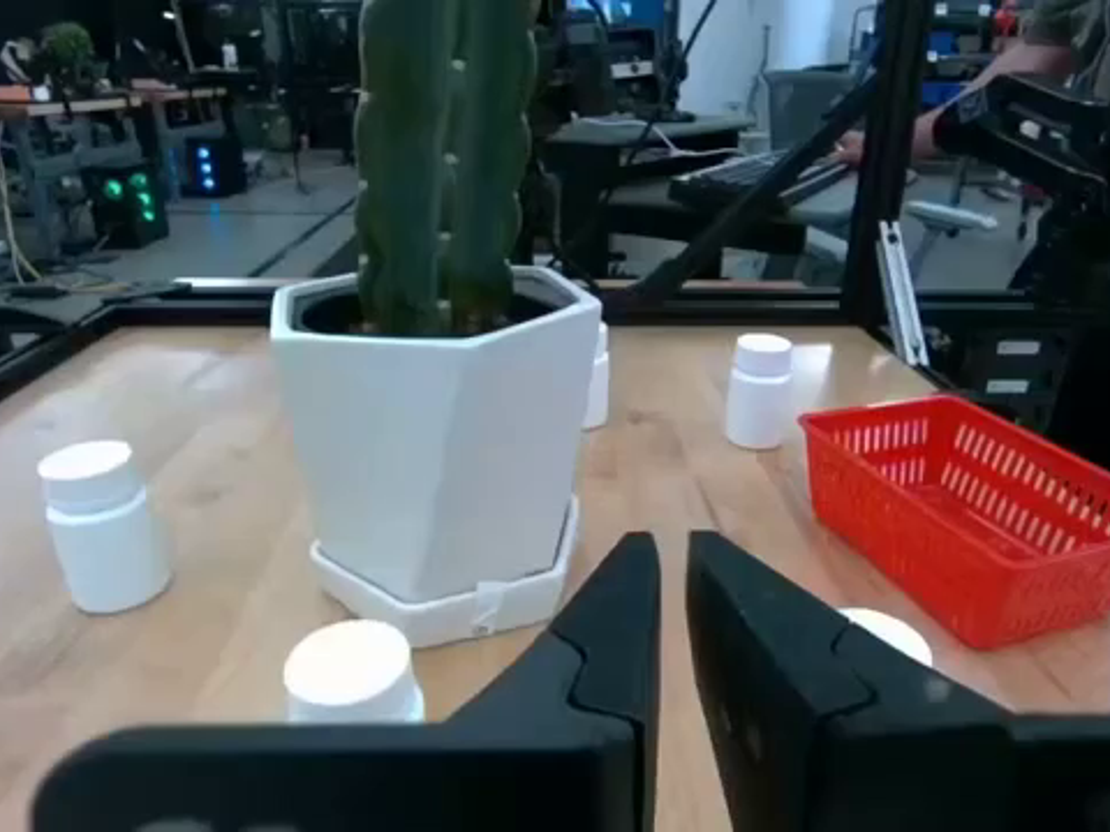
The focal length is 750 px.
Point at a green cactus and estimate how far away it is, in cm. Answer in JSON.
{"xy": [447, 47], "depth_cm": 26.1}
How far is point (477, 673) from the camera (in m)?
0.313
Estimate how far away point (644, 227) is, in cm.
108.6
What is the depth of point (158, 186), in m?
3.647
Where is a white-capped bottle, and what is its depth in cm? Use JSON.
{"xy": [757, 417], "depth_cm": 49.9}
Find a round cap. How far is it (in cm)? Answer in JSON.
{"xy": [89, 474], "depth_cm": 31.5}
